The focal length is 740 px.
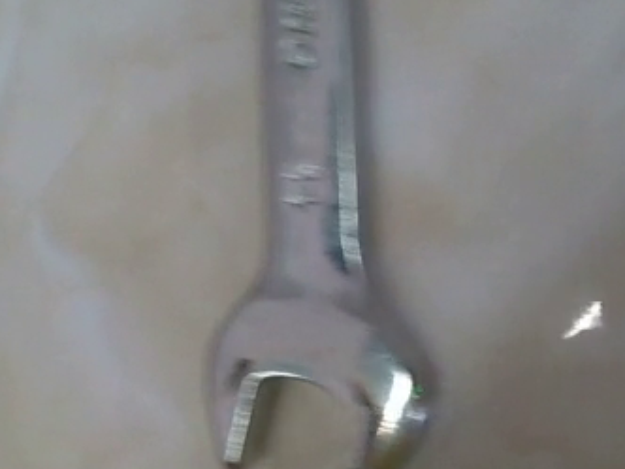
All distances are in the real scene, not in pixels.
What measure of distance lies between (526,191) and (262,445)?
49 mm

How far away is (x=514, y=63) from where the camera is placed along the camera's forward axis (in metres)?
0.089

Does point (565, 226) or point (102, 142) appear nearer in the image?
point (565, 226)

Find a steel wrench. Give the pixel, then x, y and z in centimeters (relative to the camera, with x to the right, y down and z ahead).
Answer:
[313, 211], at (0.0, -0.3, 9.5)

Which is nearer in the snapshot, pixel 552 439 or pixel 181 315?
pixel 552 439

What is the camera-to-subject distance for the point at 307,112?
96 millimetres

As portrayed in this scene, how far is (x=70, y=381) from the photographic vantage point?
0.117 metres

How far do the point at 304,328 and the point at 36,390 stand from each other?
52 millimetres

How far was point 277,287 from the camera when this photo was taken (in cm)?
9.6

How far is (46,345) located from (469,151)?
0.073 meters

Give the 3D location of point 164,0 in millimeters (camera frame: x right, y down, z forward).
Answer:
(-21, -33, 111)

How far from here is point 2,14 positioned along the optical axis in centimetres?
12.5

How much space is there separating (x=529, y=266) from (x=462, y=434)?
2.2 centimetres

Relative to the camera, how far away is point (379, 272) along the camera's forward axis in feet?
0.313

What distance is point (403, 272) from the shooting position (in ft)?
0.309

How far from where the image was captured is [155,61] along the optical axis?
11.2 cm

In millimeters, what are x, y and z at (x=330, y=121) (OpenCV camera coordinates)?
(2, -14, 95)
